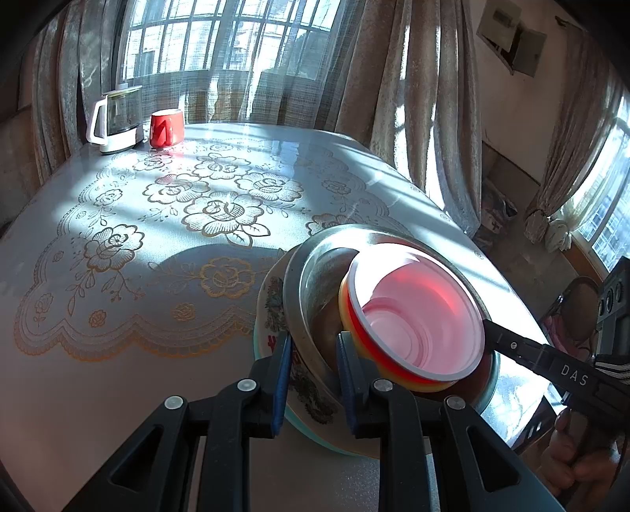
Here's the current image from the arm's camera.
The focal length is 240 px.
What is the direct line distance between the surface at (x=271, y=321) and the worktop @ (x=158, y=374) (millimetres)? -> 104
